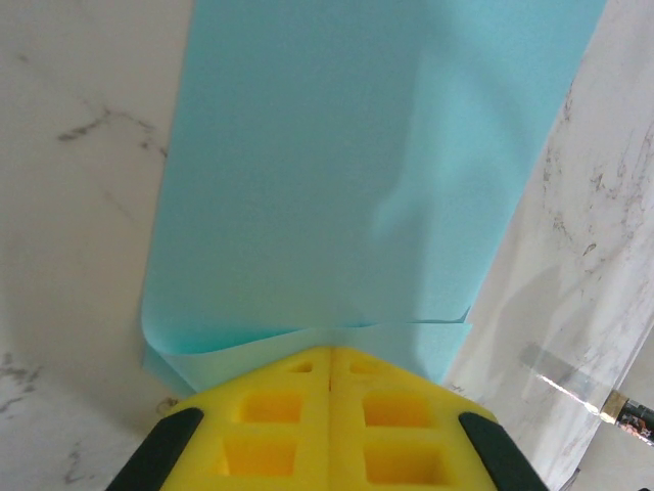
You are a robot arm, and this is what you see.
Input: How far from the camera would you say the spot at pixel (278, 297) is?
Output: Approximately 0.076 m
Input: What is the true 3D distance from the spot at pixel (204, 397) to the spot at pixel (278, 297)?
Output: Approximately 0.021 m
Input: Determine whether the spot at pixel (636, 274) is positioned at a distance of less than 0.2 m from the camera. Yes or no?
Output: No
